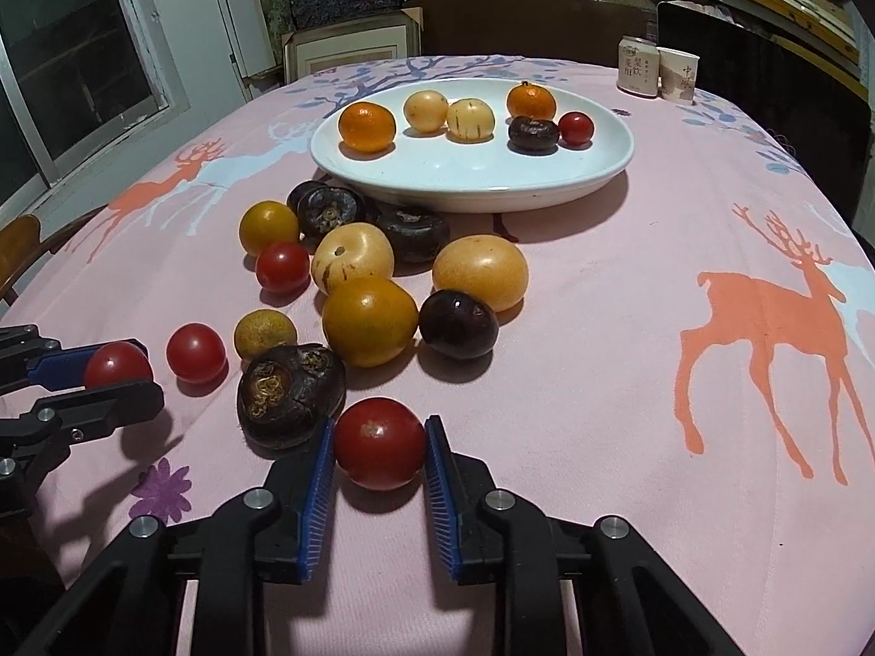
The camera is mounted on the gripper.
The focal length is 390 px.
Poking the red tomato seen at [379, 441] so it drifts toward the cherry tomato seen at [195, 351]: right or left side, as the camera sees it?
(A) left (B) right
B
From the camera's view, to catch the cherry tomato seen at [195, 351] before it topples sideways into the dark fruit seen at [459, 325], put the support on its left or right side?
(A) right (B) left
A
